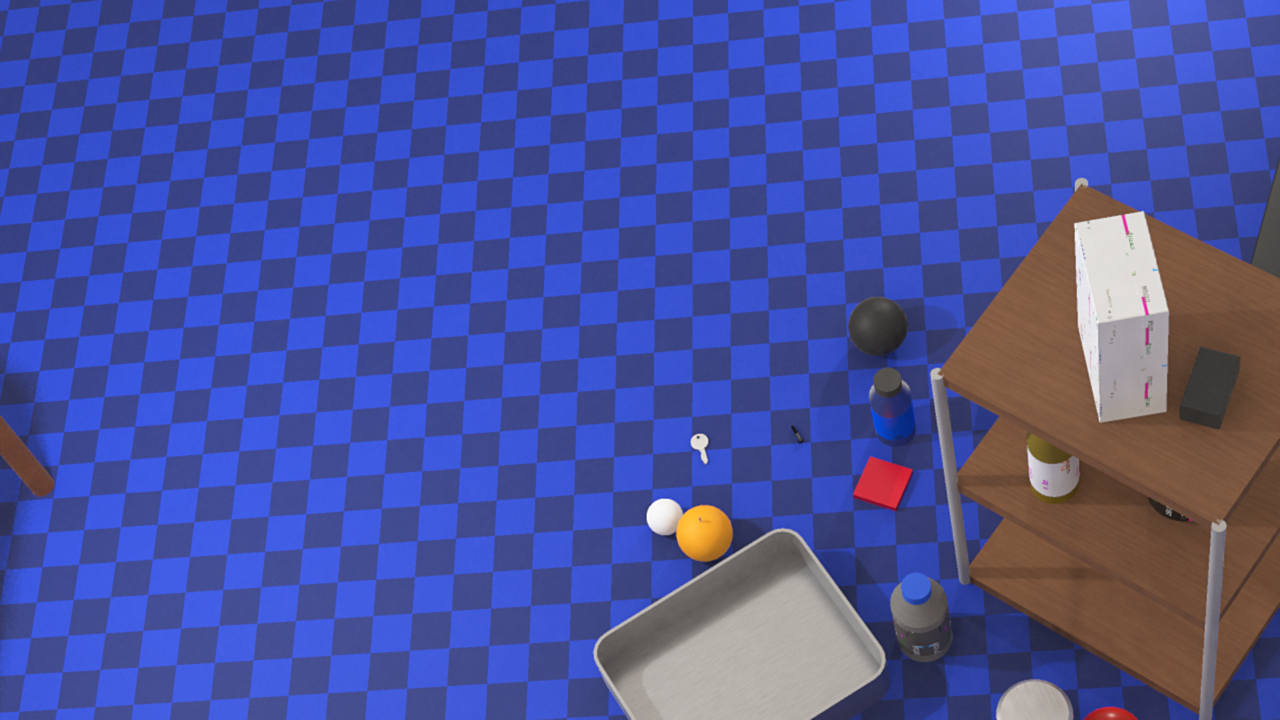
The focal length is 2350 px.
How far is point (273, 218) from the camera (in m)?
2.915
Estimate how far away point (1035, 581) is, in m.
2.467
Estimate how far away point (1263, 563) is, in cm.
243.2
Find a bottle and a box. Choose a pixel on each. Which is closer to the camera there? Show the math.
Bottle: at (892, 408), depth ≈ 253.0 cm
Box: at (1209, 388), depth ≈ 205.1 cm
Compare the depths: 205.1 < 253.0
Answer: box
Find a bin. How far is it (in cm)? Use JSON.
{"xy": [747, 644], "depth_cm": 250.3}
